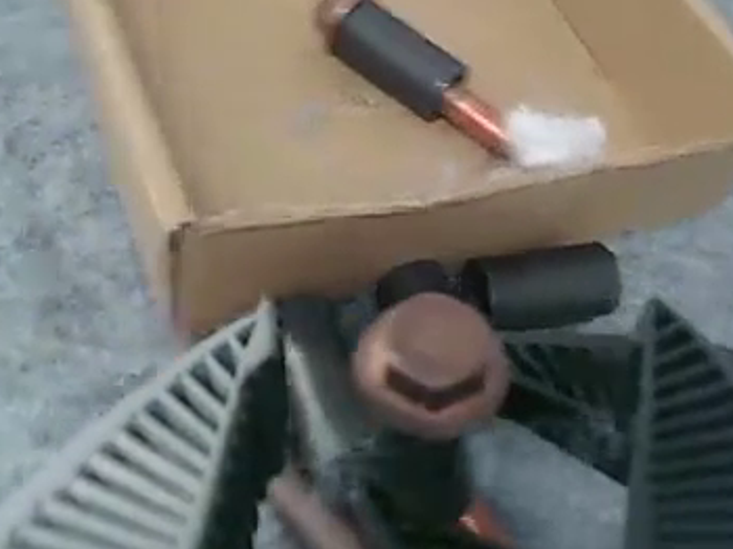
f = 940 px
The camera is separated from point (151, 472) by 0.10 meters.
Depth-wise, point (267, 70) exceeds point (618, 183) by 0.05 meters.
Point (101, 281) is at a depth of 0.23 meters.
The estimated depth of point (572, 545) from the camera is 0.20 meters.
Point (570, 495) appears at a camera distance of 0.21 meters.
